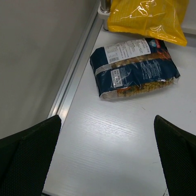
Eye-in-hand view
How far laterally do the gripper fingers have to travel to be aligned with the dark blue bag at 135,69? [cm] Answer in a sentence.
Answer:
The sideways correction needed to align the end effector with the dark blue bag at 135,69 is 5.4 cm to the right.
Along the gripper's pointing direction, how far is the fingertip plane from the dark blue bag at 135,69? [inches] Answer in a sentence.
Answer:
The gripper's remaining advance to be level with the dark blue bag at 135,69 is 7.6 in.
